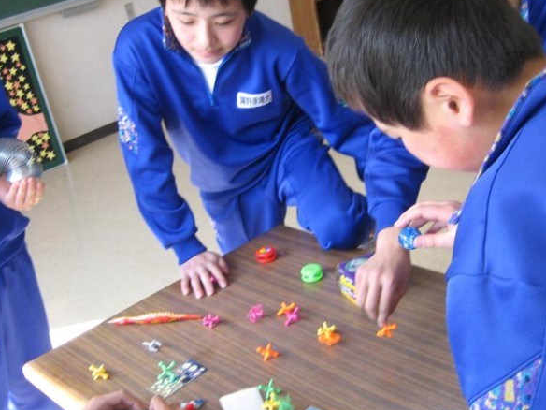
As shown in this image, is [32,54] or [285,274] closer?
[285,274]

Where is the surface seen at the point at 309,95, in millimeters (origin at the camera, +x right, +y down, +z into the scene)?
(90, -265, 1719)

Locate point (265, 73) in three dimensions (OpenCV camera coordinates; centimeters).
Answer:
(-2, -31, 169)

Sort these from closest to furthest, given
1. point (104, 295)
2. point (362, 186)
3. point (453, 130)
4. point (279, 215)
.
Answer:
point (453, 130) < point (279, 215) < point (104, 295) < point (362, 186)

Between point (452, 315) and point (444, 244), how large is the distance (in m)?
0.34

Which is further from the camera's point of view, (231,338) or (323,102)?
(323,102)

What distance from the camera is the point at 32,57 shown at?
4003 millimetres

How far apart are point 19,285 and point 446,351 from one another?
3.68 ft

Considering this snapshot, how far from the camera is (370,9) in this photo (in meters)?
0.78

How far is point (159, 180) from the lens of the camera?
169cm

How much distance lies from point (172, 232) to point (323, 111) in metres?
0.46

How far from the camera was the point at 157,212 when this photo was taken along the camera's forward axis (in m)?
1.70

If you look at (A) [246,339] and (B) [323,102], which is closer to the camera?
(A) [246,339]

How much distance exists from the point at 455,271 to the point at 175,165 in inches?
127

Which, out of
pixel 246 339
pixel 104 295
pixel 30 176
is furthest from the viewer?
pixel 104 295

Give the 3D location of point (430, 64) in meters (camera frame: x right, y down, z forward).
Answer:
(0.16, -0.15, 0.73)

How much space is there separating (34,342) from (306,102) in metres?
0.93

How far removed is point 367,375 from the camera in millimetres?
1039

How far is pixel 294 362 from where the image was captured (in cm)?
110

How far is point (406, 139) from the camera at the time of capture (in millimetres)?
826

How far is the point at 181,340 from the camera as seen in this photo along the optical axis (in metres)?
1.21

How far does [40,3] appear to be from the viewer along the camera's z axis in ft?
13.0

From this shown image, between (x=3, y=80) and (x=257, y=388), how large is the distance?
329 centimetres
